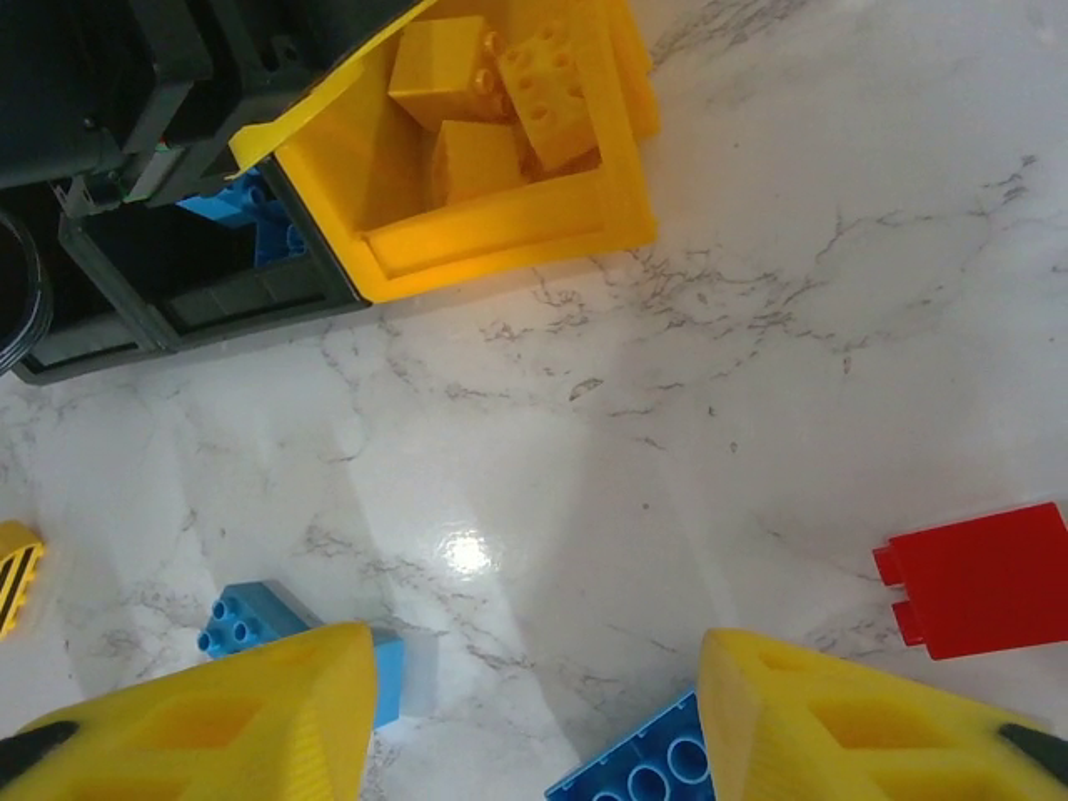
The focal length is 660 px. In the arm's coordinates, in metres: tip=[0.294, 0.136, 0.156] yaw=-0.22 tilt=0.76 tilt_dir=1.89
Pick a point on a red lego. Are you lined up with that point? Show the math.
Red lego: pixel (985, 583)
Going straight down, the gripper lands at: (727, 593)
Gap right in the picture ≈ 0.069 m
Gap up in the picture ≈ 0.006 m
Picture right, in the arm's axes = (cos(yaw), sin(yaw)) = (cos(-0.22), sin(-0.22)) = (0.976, -0.218)
Picture up, in the arm's axes = (-sin(yaw), cos(yaw)) = (0.218, 0.976)
Move = gap right × picture right + gap up × picture up = 0.069 × (0.976, -0.218) + 0.006 × (0.218, 0.976) = (0.069, -0.009) m
Goal = tip + move = (0.294, 0.136) + (0.069, -0.009) = (0.363, 0.127) m
Distance to move = √(0.069² + (-0.009)²) = 0.070 m
Lined up (within 0.02 m)? 0.070 ≥ 0.02, so no
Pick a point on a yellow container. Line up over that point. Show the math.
Yellow container: pixel (357, 159)
Going straight down, the gripper lands at: (727, 593)
Gap right in the picture ≈ -0.123 m
Gap up in the picture ≈ 0.163 m
Picture right, in the arm's axes = (cos(yaw), sin(yaw)) = (cos(-0.22), sin(-0.22)) = (0.976, -0.218)
Picture up, in the arm's axes = (-sin(yaw), cos(yaw)) = (0.218, 0.976)
Move = gap right × picture right + gap up × picture up = -0.123 × (0.976, -0.218) + 0.163 × (0.218, 0.976) = (-0.085, 0.186) m
Goal = tip + move = (0.294, 0.136) + (-0.085, 0.186) = (0.209, 0.322) m
Distance to move = √((-0.085)² + 0.186²) = 0.205 m
Lined up already (within 0.02 m)? 0.205 ≥ 0.02, so no
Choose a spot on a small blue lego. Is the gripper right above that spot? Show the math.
Small blue lego: pixel (661, 763)
Going straight down, the gripper lands at: (727, 593)
Gap right in the picture ≈ -0.018 m
Gap up in the picture ≈ -0.050 m
Picture right, in the arm's axes = (cos(yaw), sin(yaw)) = (cos(-0.22), sin(-0.22)) = (0.976, -0.218)
Picture up, in the arm's axes = (-sin(yaw), cos(yaw)) = (0.218, 0.976)
Move = gap right × picture right + gap up × picture up = -0.018 × (0.976, -0.218) + (-0.050) × (0.218, 0.976) = (-0.028, -0.045) m
Goal = tip + move = (0.294, 0.136) + (-0.028, -0.045) = (0.266, 0.091) m
Distance to move = √((-0.028)² + (-0.045)²) = 0.053 m
Lined up (within 0.02 m)? 0.053 ≥ 0.02, so no
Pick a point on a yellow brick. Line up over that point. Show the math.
Yellow brick: pixel (446, 79)
Going straight down, the gripper lands at: (727, 593)
Gap right in the picture ≈ -0.090 m
Gap up in the picture ≈ 0.196 m
Picture right, in the arm's axes = (cos(yaw), sin(yaw)) = (cos(-0.22), sin(-0.22)) = (0.976, -0.218)
Picture up, in the arm's axes = (-sin(yaw), cos(yaw)) = (0.218, 0.976)
Move = gap right × picture right + gap up × picture up = -0.090 × (0.976, -0.218) + 0.196 × (0.218, 0.976) = (-0.045, 0.211) m
Goal = tip + move = (0.294, 0.136) + (-0.045, 0.211) = (0.249, 0.347) m
Distance to move = √((-0.045)² + 0.211²) = 0.216 m
Lined up already (within 0.02 m)? 0.216 ≥ 0.02, so no
